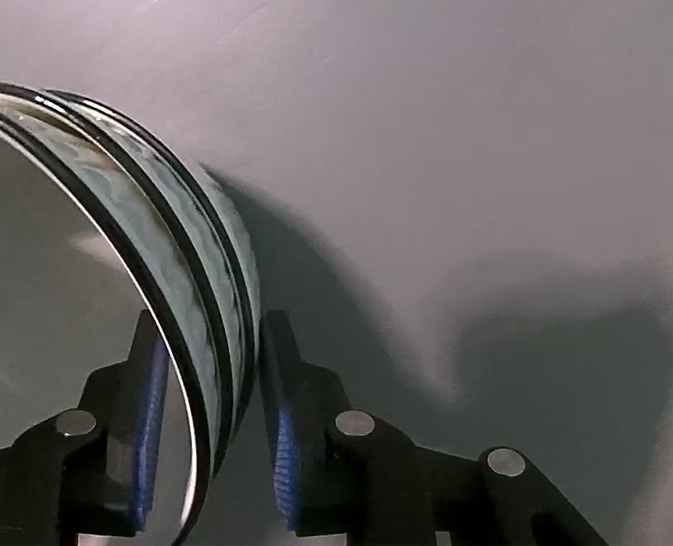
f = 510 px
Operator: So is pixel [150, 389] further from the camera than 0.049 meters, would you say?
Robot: Yes.
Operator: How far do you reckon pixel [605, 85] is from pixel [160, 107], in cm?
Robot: Approx. 14.2 centimeters.
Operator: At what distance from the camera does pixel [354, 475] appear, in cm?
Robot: Approx. 7.6 centimeters.
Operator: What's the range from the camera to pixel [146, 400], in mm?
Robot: Approx. 82 millimeters.
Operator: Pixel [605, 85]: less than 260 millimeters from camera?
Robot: Yes.
